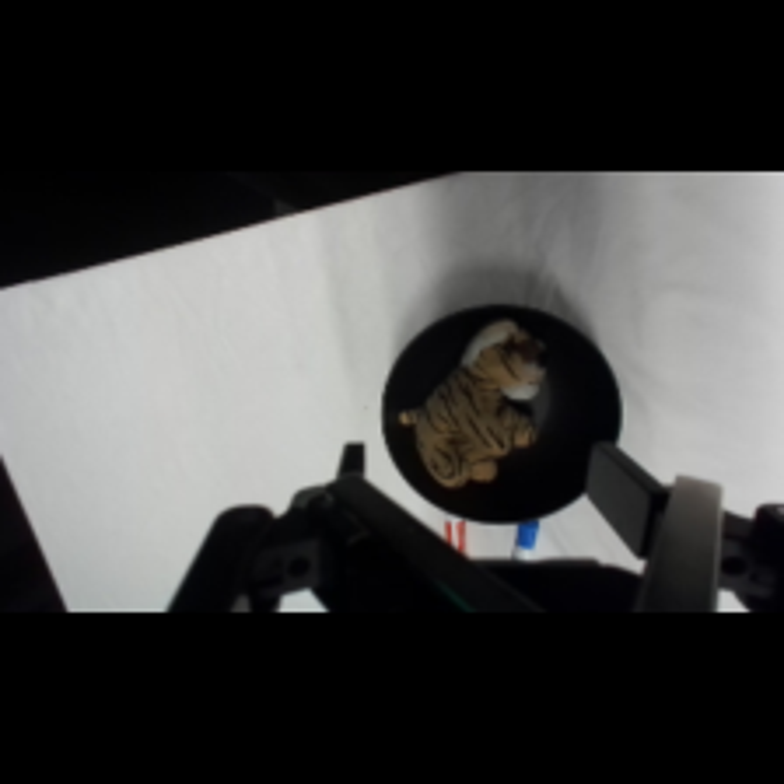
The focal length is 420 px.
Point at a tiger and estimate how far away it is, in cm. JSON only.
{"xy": [467, 425], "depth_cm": 31.9}
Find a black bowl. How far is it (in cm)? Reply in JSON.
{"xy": [579, 407], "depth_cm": 33.6}
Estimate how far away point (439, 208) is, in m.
0.341
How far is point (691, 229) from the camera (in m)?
0.312
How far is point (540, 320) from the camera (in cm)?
30.1
